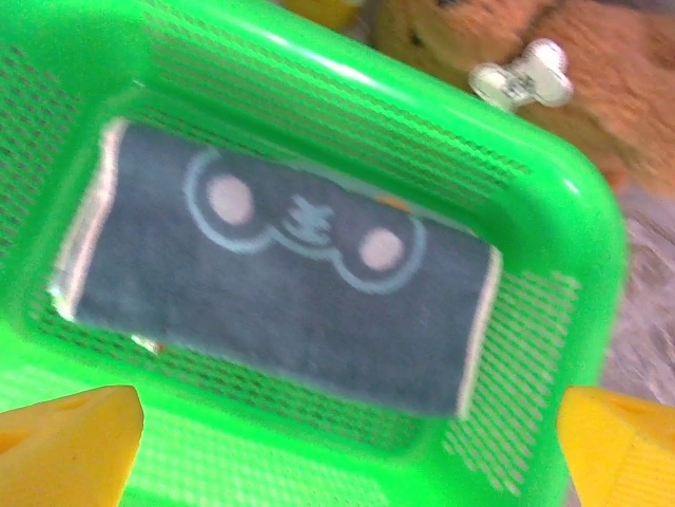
Operator: Does the green basket at column 235, row 74 fall outside a 3.7 inches radius around the gripper's fingertips?
(1) No
(2) Yes
Robot: 2
Operator: Lateral alignment with the towel at column 293, row 271: which direction should the gripper move?
(1) right
(2) left
Robot: 2
